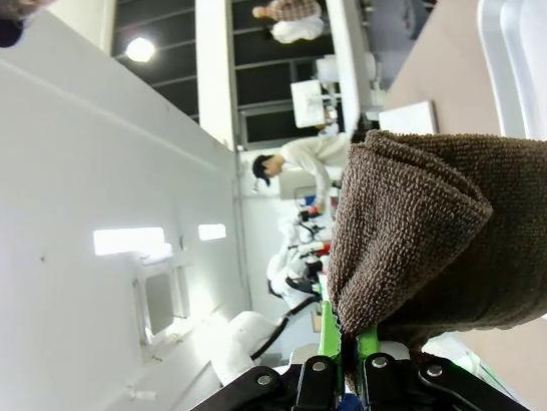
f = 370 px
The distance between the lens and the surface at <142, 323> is 272.0 cm.
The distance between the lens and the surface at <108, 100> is 264.5 cm.
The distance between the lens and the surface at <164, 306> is 316.9 cm.
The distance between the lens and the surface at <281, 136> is 670.4 cm.
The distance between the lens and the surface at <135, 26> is 588.9 cm.
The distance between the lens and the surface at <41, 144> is 184.1 cm.
